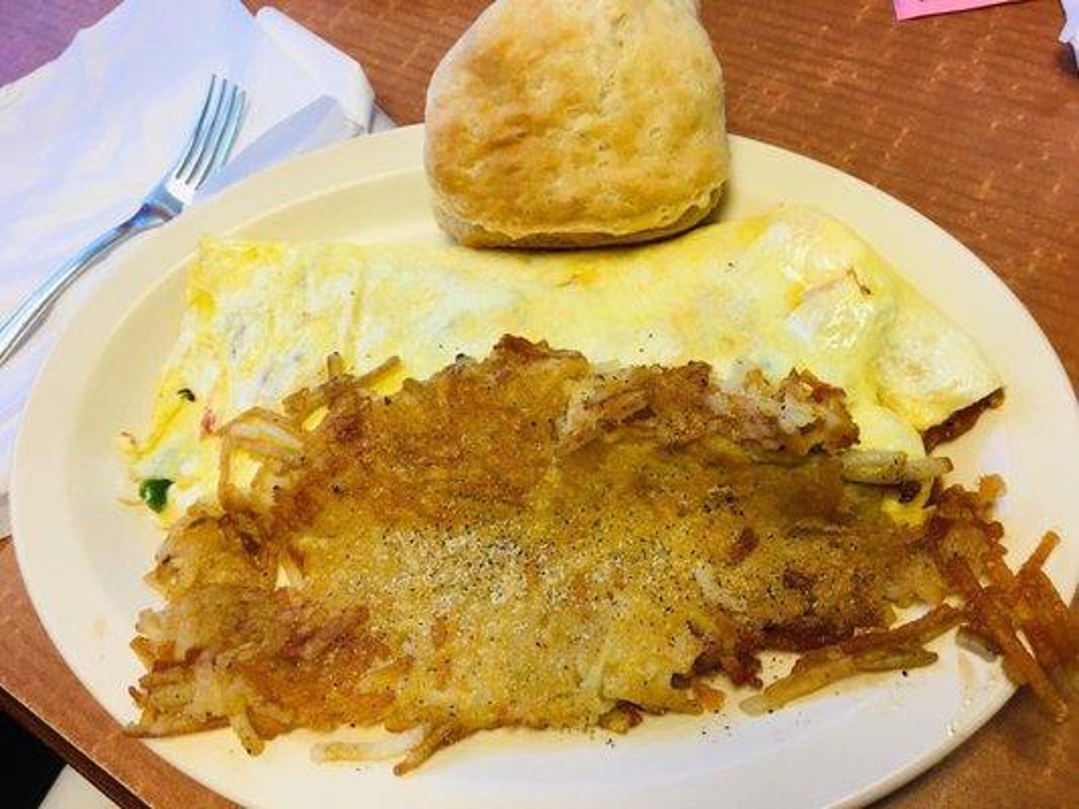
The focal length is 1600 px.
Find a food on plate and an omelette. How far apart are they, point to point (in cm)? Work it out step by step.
Food on plate: pixel (561, 557), depth ≈ 39.1 cm
Omelette: pixel (559, 304), depth ≈ 44.1 cm
Difference in the image plane ≈ 6.5 cm
Depth difference = 44.1 - 39.1 = 5.0 cm
Total distance = √(difference in the image plane² + depth difference²) = √(6.5² + 5.0²) = 8.2 cm
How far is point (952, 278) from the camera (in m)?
0.43
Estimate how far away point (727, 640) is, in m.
0.38
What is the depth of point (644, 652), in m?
0.38
